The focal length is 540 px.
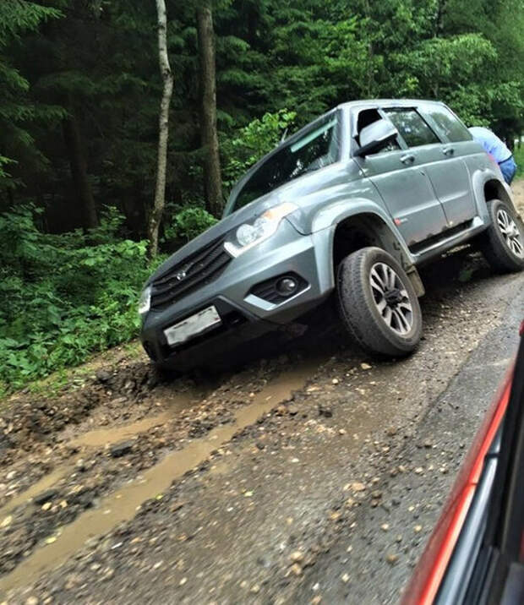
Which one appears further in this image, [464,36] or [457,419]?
[464,36]

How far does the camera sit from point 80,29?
10633 millimetres

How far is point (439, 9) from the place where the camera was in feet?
59.5

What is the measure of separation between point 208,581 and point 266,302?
6.06ft

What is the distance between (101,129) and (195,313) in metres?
9.44

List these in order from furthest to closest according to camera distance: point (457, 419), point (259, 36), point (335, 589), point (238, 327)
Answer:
point (259, 36), point (238, 327), point (457, 419), point (335, 589)

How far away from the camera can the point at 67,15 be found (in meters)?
10.5

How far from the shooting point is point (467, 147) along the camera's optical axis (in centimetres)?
598

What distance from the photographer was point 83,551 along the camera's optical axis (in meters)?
2.38

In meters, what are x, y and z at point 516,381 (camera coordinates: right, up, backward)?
(0.40, -0.13, -0.85)

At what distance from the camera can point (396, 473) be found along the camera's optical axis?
2592mm

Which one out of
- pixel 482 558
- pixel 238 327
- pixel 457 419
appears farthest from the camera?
pixel 238 327

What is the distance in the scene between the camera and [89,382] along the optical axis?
459cm

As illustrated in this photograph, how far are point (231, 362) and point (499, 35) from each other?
873 inches

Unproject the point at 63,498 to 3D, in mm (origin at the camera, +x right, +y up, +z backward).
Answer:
(-1061, -1047, -2867)

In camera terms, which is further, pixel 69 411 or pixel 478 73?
pixel 478 73

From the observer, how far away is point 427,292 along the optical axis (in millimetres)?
5727

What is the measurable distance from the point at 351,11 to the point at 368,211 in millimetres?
13295

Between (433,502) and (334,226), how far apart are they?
203cm

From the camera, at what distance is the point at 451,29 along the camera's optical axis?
20156 millimetres

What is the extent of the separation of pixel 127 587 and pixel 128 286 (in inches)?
227

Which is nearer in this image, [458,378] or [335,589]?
[335,589]

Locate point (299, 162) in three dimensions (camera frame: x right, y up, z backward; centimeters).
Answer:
(33, 123, -470)
